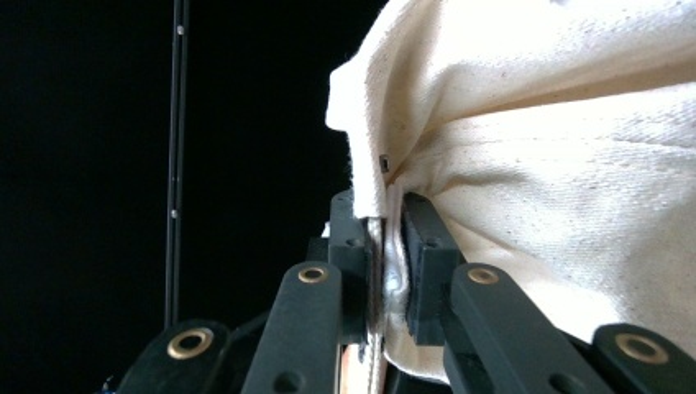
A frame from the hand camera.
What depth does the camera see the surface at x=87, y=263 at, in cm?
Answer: 105cm
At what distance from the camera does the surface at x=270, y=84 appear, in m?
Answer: 1.15m
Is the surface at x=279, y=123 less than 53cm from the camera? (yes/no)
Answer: no
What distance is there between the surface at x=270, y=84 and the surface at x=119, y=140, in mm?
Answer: 470mm
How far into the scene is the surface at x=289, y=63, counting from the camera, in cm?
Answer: 116cm
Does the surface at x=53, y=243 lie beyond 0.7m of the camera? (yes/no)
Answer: yes
